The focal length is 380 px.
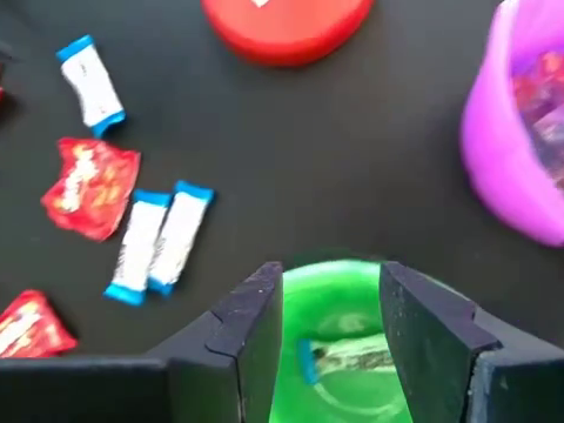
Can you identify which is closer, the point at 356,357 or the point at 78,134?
the point at 356,357

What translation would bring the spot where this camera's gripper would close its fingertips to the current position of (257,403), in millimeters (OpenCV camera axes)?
(-21, 18, -36)

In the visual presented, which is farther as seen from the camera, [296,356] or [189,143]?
[189,143]

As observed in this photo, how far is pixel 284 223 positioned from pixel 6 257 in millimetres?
274

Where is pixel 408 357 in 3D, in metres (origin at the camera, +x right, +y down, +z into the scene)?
(0.028, 0.033, 0.084)

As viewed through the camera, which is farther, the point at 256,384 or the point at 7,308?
the point at 7,308

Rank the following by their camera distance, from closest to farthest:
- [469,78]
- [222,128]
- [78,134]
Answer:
[469,78] → [222,128] → [78,134]

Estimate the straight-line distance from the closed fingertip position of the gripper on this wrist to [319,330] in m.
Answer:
0.200

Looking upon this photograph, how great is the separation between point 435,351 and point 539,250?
25.8 cm

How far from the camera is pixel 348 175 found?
1.010 ft

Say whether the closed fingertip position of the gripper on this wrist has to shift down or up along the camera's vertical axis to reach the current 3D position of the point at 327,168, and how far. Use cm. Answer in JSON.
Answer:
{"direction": "up", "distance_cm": 5.4}

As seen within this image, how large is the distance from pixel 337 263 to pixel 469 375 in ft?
0.385

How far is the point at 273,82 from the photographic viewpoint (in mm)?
327

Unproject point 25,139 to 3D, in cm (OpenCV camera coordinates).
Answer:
(-24.7, -7.0, 37.7)

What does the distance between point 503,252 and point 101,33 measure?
0.401 metres

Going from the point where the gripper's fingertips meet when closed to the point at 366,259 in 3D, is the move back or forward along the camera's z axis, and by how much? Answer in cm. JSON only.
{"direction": "forward", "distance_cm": 19.2}

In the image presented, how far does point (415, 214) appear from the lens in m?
0.294

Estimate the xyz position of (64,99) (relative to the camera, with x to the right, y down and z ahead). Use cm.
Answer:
(-20.7, -10.7, 37.1)

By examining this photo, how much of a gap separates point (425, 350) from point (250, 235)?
0.255 m

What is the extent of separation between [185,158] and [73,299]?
16.6 cm

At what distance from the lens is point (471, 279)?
28.2 centimetres

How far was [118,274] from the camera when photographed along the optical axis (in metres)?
0.326

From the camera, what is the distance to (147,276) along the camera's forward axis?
0.325 m

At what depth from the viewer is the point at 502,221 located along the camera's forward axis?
0.916 ft

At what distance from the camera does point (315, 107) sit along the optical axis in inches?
12.50

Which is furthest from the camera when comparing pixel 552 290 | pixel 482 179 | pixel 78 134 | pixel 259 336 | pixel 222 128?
pixel 78 134

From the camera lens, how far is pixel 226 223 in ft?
1.078
